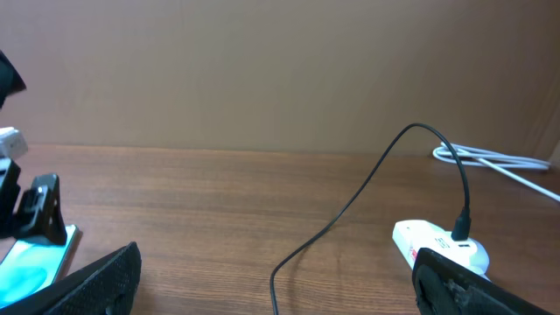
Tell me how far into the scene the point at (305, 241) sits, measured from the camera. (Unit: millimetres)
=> 373 millimetres
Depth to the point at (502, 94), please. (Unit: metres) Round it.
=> 0.55 metres
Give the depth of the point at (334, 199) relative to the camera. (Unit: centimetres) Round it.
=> 46 centimetres
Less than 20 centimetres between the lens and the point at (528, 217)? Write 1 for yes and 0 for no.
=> 0
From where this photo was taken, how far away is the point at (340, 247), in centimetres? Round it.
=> 36 centimetres
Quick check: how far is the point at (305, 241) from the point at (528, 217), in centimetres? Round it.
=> 34 centimetres
